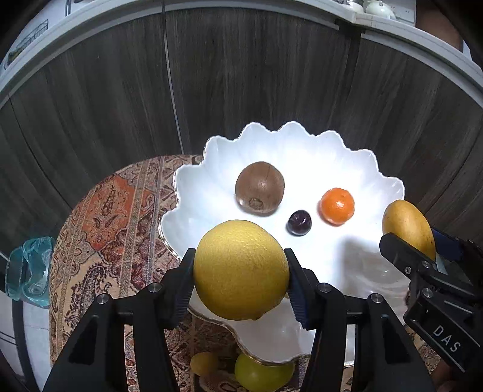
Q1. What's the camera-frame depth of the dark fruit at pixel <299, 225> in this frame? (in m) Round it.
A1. Approximately 0.19 m.

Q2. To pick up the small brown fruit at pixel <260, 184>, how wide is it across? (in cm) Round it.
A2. Looks like 5 cm.

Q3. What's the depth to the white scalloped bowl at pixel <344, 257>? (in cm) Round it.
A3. Maybe 19 cm.

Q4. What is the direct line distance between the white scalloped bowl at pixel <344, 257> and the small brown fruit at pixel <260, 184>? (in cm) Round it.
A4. Around 13 cm.

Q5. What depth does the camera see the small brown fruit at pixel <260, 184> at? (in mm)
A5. It's roughly 191 mm from the lens.

